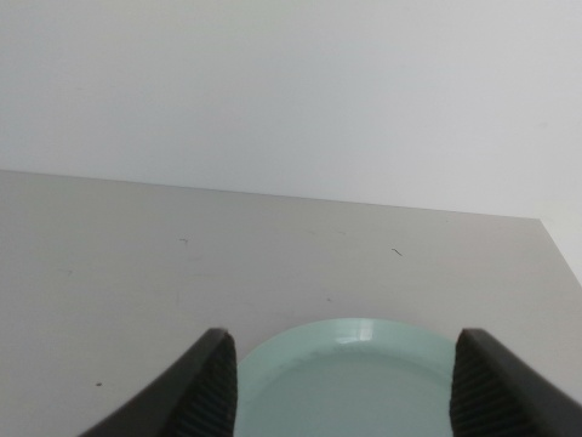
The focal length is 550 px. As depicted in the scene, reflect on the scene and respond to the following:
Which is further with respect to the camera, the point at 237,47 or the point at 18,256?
the point at 237,47

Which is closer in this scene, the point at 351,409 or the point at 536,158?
the point at 351,409

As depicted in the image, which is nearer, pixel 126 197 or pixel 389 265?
pixel 389 265

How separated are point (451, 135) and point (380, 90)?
3.80 inches

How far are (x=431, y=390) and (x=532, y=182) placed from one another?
1.163 feet

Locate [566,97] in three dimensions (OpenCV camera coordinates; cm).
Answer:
(29.6, -13.0, 57.8)

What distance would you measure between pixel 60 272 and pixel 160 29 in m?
0.282

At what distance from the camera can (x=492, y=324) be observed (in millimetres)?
450

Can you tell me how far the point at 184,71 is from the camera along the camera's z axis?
2.045 feet

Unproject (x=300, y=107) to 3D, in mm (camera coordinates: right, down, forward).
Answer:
(10, -126, 623)

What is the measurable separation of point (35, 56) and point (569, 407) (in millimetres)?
683

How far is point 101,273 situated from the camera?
498mm

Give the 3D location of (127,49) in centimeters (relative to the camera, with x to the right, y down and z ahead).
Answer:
(-18.0, -18.8, 62.1)

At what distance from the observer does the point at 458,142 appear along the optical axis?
61.6cm

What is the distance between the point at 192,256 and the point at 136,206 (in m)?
0.131

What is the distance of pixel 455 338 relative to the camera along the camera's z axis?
1.414 feet

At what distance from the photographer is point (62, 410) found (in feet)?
1.148

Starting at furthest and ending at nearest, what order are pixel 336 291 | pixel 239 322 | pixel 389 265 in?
pixel 389 265
pixel 336 291
pixel 239 322

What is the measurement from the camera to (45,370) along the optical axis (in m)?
0.382

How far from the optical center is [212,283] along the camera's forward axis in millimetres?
492

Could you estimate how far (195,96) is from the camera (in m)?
0.635

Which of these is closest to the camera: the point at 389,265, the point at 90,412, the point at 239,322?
the point at 90,412

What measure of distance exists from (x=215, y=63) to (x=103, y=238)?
22.4 centimetres
